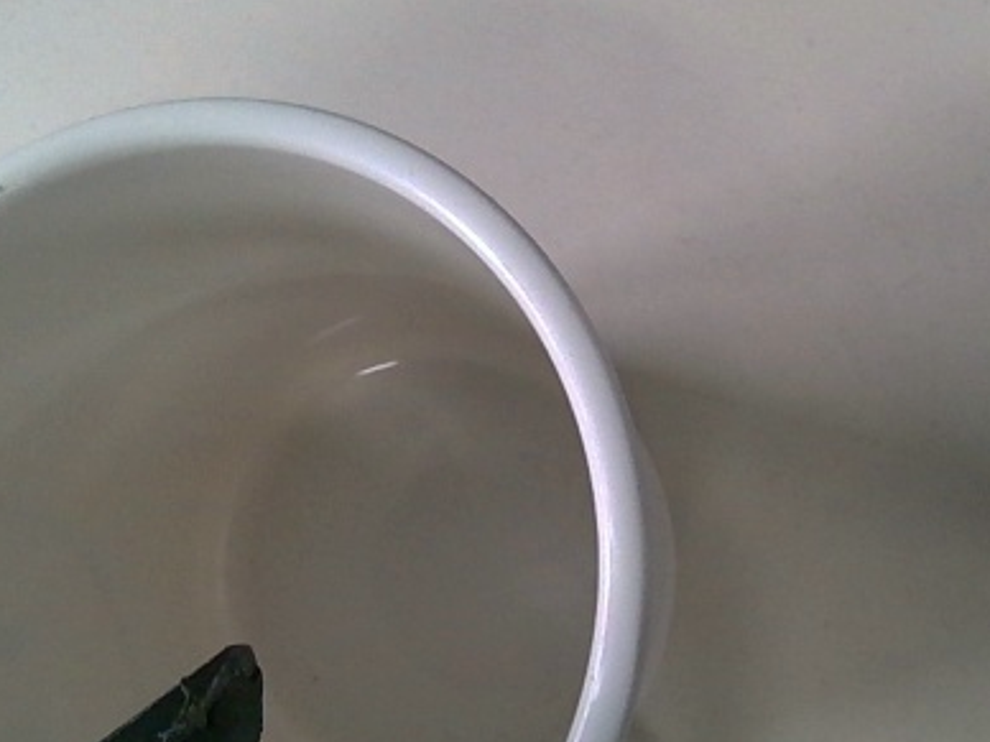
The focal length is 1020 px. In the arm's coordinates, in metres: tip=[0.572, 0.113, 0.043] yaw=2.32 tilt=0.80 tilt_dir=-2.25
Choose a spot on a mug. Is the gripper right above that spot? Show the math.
Mug: at (52, 442)
Spot straight below the gripper: (680, 681)
Offset right in the picture ≈ -0.082 m
Offset up in the picture ≈ 0.030 m
Picture right, in the arm's axes = (cos(yaw), sin(yaw)) = (cos(2.32), sin(2.32)) = (-0.681, 0.732)
Picture up, in the arm's axes = (-sin(yaw), cos(yaw)) = (-0.732, -0.681)
Move = offset right × picture right + offset up × picture up = -0.082 × (-0.681, 0.732) + 0.030 × (-0.732, -0.681) = (0.034, -0.080) m
Target = tip + move = (0.572, 0.113) + (0.034, -0.080) = (0.606, 0.033) m
Distance to move = √(0.034² + (-0.080)²) = 0.087 m
Lined up (within 0.02 m)? 0.087 ≥ 0.02, so no
